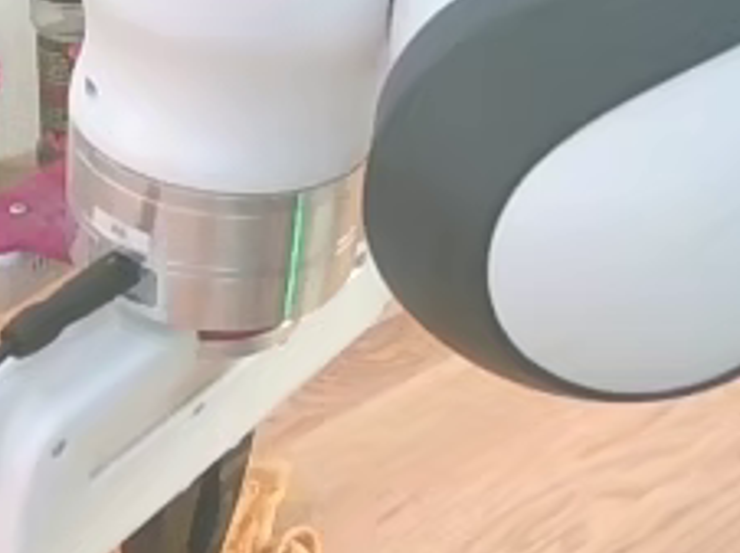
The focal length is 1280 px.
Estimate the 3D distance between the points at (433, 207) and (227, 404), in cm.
18.3
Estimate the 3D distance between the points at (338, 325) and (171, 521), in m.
0.09
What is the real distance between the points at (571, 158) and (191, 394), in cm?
19.2
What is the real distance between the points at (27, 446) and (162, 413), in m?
0.06
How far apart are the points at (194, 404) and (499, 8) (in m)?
0.19
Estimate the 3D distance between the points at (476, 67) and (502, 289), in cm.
4.1
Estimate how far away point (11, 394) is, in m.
0.33
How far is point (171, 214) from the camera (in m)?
0.33
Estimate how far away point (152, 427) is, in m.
0.37
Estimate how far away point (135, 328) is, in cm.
35.5
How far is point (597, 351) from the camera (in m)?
0.24
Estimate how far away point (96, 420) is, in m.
0.34
